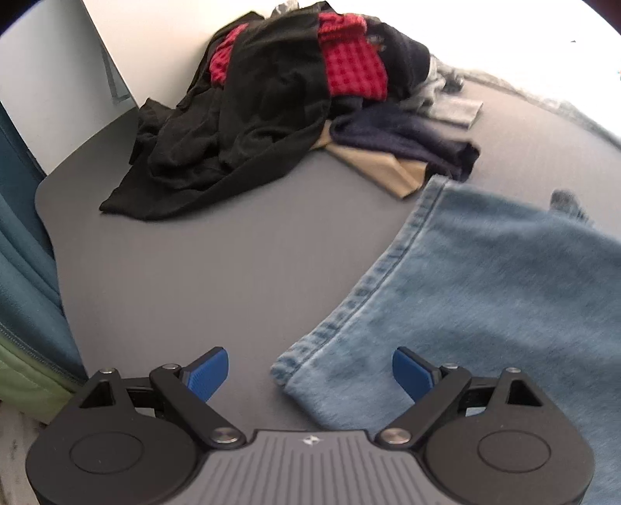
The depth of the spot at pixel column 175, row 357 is 19.5 cm.
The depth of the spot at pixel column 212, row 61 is 34.0 cm.
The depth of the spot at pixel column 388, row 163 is 24.3 cm.
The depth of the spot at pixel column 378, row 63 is 27.6 cm.
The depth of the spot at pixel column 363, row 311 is 17.5 cm.
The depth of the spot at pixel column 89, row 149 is 41.5 cm.
